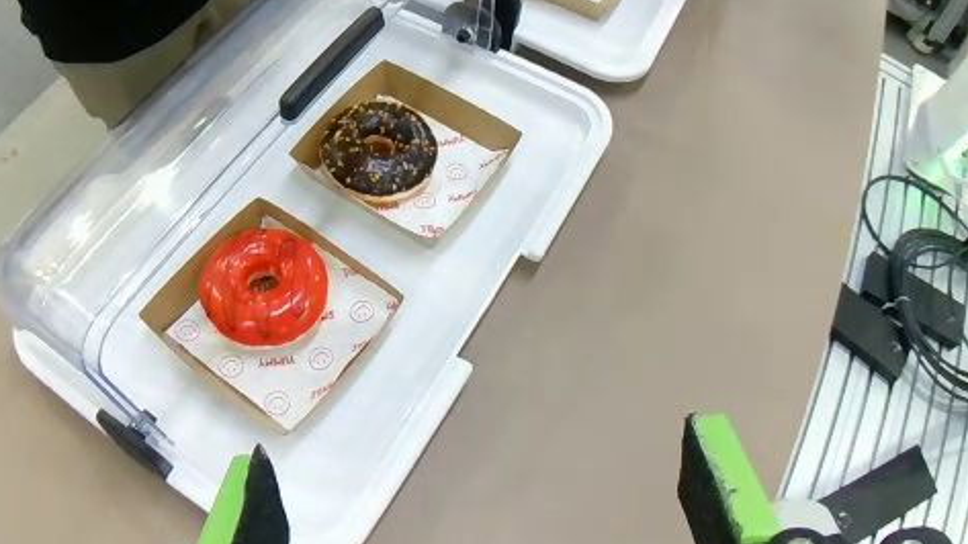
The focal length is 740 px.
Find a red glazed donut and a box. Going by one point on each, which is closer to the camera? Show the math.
Red glazed donut: at (265, 279), depth ≈ 51.9 cm
Box: at (451, 191), depth ≈ 59.2 cm
Compare the depths: 51.9 < 59.2
Closer: red glazed donut
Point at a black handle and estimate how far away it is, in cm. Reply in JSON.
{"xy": [369, 23], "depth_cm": 42.1}
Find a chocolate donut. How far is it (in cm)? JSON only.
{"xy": [379, 146], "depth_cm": 58.6}
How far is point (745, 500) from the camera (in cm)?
10.4
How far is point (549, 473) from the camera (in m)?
0.486
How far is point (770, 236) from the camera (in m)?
0.594
